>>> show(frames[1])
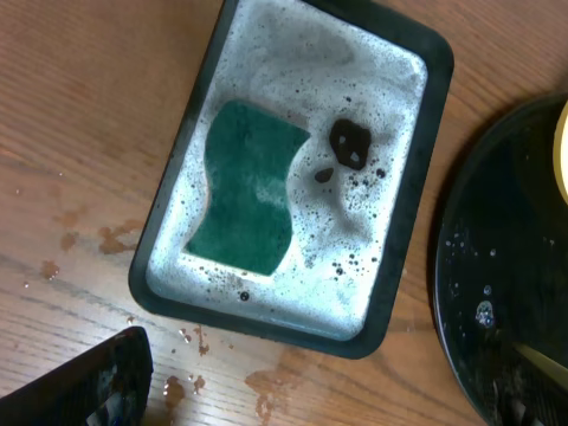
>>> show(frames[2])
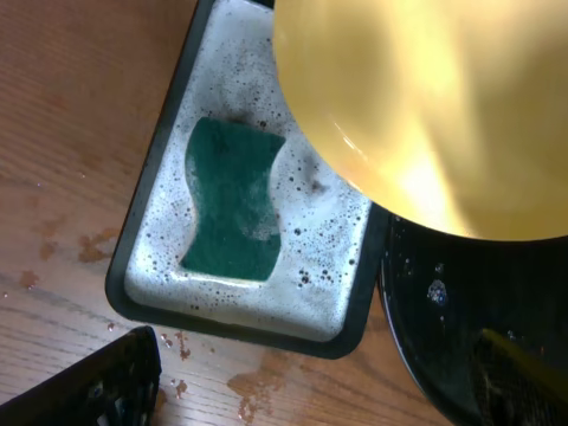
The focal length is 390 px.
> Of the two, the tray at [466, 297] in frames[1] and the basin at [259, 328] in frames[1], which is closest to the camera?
the basin
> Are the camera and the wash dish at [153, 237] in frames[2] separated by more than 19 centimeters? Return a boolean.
true
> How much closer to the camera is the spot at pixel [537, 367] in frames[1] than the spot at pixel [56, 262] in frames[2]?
22.0 centimeters
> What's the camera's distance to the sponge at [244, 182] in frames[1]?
about 27.7 centimeters
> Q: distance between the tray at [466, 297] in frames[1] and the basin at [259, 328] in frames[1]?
about 19.0 centimeters
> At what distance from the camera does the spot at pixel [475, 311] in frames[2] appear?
about 35.0 centimeters
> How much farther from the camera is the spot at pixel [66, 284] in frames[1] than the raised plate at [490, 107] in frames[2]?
10.6 centimeters
